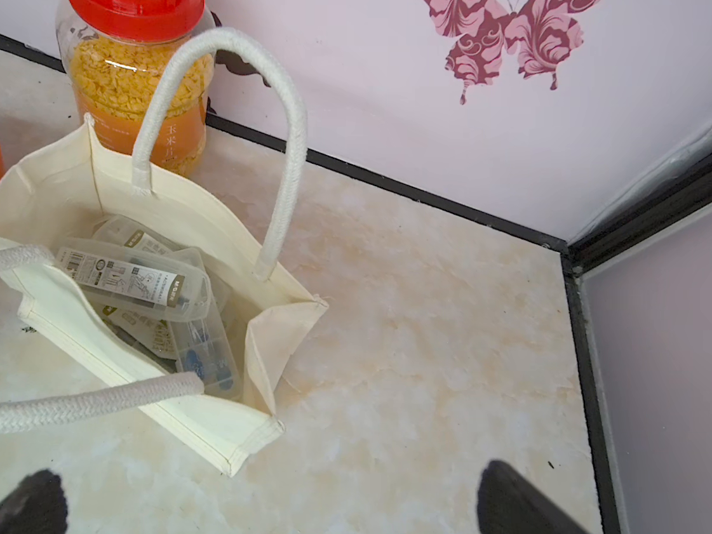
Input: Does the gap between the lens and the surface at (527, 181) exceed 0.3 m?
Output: Yes
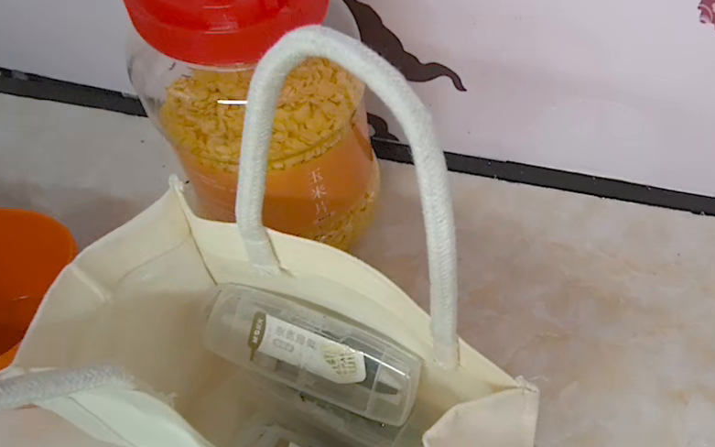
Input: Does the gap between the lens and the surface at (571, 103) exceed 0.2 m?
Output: Yes
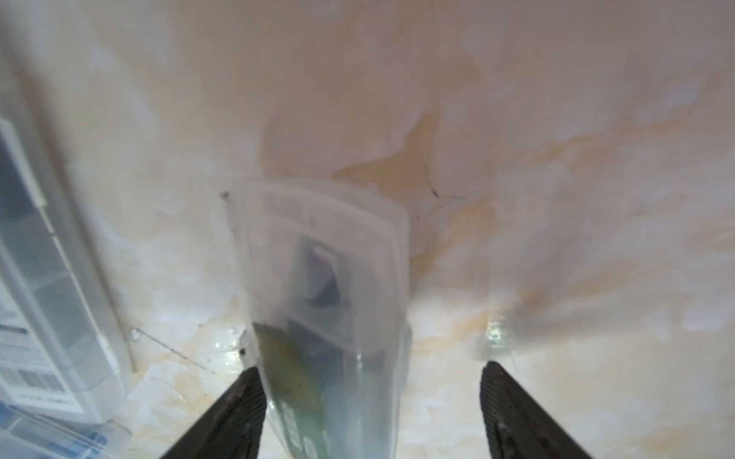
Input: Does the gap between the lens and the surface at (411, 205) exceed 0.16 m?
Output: No
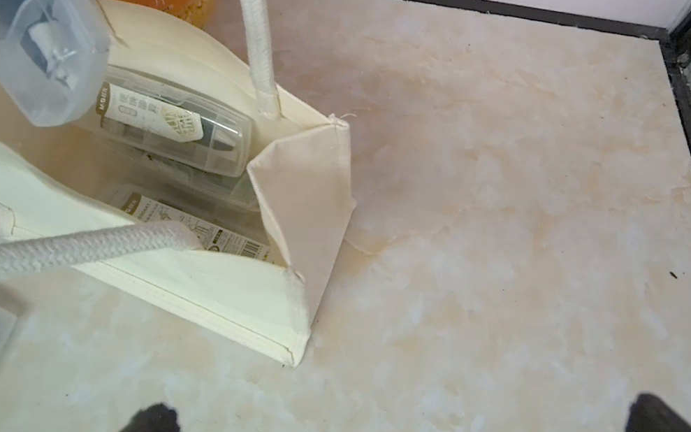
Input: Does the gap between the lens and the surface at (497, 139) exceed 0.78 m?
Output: No
